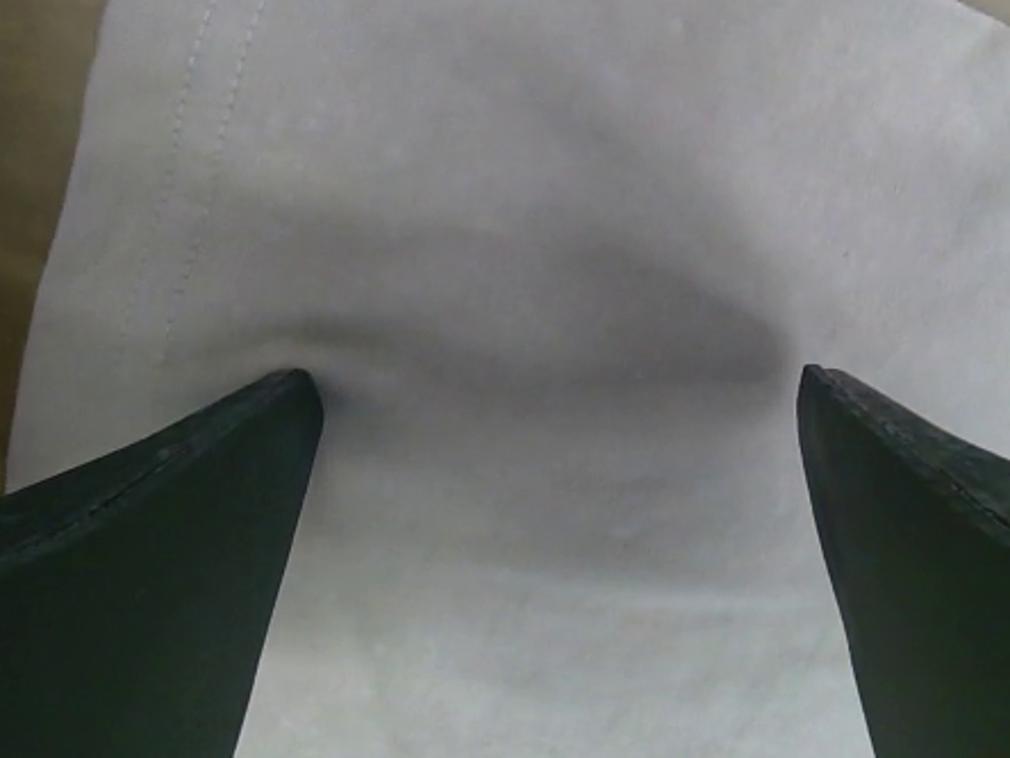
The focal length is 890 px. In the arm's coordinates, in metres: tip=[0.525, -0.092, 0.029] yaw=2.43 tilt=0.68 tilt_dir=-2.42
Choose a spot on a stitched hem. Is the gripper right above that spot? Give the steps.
Stitched hem: pixel (199, 71)
Spot straight below the gripper: (553, 375)
Gap right in the picture ≈ -0.054 m
Gap up in the picture ≈ 0.051 m
Picture right, in the arm's axes = (cos(yaw), sin(yaw)) = (cos(2.43), sin(2.43)) = (-0.757, 0.653)
Picture up, in the arm's axes = (-sin(yaw), cos(yaw)) = (-0.653, -0.757)
Move = gap right * picture right + gap up * picture up = -0.054 * (-0.757, 0.653) + 0.051 * (-0.653, -0.757) = (0.008, -0.074) m
Target = tip + move = (0.525, -0.092) + (0.008, -0.074) = (0.533, -0.166) m
Length of the move = sqrt(0.008^2 + (-0.074)^2) = 0.074 m
Lined up (within 0.02 m)? 0.074 >= 0.02, so no
